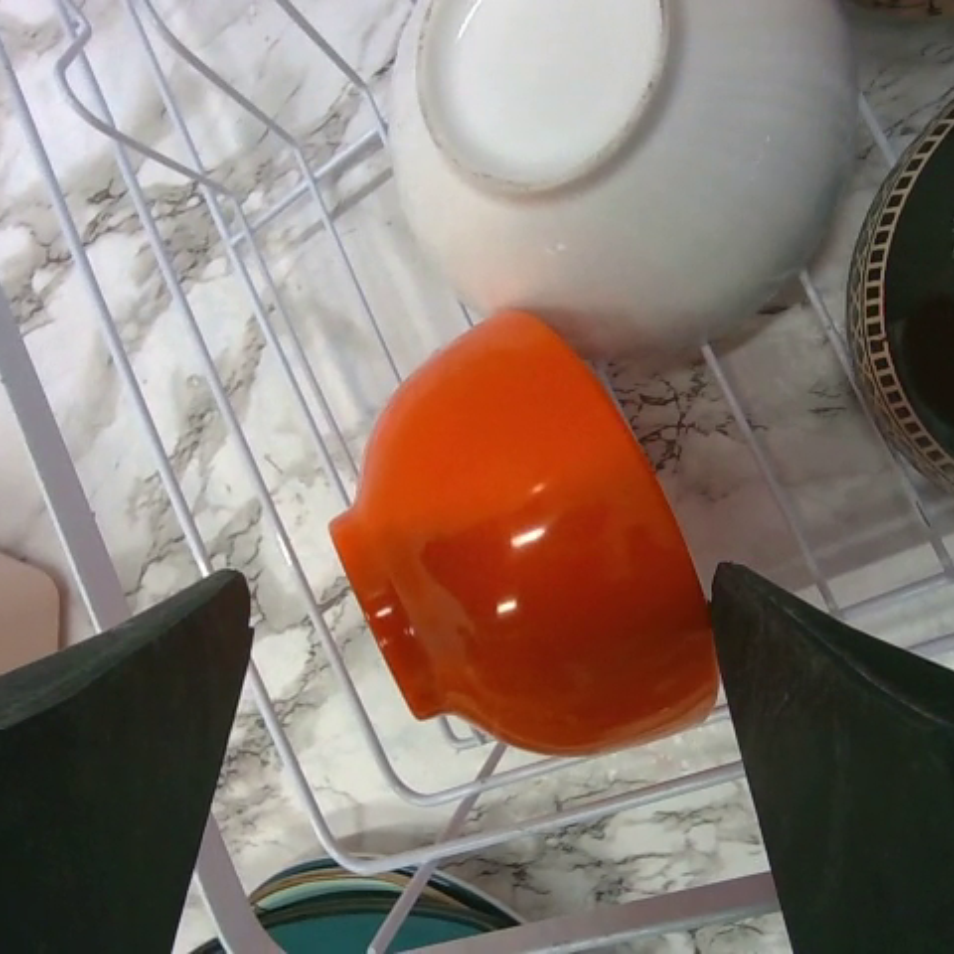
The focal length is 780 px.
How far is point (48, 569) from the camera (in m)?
0.370
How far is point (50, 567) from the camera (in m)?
0.369
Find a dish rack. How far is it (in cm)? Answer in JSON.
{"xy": [736, 899], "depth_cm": 13.3}
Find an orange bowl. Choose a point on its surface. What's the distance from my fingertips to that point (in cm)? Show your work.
Where the fingertips would meet: at (478, 584), depth: about 14.9 cm
Orange bowl: at (511, 547), depth: about 15.0 cm
Forward = object depth - fingertip depth = 15.0 - 14.9 = 0.1 cm
Right of the fingertips: about 0.6 cm
Down from the fingertips: about -0.7 cm
Total distance = sqrt(forward^2 + right^2 + down^2) = sqrt(0.1^2 + 0.6^2 + (-0.7)^2) = 0.9 cm
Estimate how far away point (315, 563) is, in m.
0.305
